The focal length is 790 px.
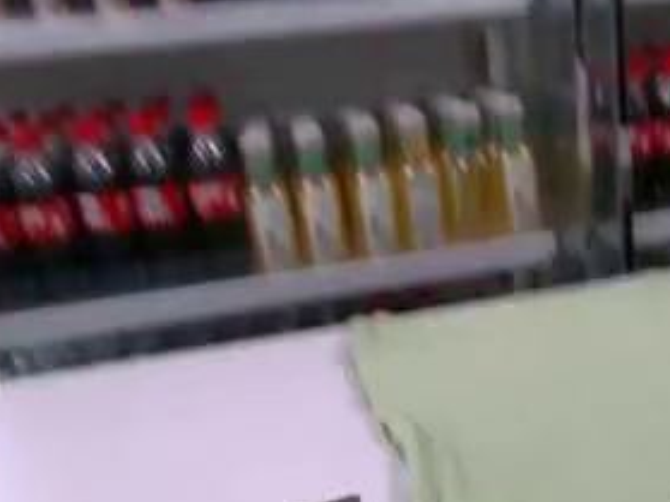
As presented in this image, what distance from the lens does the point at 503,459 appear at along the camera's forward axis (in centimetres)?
36.7

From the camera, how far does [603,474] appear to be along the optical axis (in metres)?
0.343

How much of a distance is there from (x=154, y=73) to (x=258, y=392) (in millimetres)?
652

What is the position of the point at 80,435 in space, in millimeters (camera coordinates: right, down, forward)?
(-137, 102, 456)

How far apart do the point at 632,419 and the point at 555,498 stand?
0.078 m

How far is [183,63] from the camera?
1.038 meters

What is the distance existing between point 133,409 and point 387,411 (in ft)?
0.503

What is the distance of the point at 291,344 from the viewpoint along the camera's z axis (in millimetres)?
533

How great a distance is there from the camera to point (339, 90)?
1.067 meters

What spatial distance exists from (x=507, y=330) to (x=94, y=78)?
692mm

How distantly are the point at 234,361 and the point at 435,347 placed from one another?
13.0 centimetres

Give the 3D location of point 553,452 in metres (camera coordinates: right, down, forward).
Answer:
(0.105, 0.097, 0.366)

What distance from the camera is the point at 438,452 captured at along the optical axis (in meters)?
0.384

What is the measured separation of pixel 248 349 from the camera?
53.6 centimetres

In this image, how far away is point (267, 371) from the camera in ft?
1.639

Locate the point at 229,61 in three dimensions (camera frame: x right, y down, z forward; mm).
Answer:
(-126, -234, 1051)

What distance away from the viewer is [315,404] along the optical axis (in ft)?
1.476

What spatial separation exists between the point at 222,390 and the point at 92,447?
7.8cm
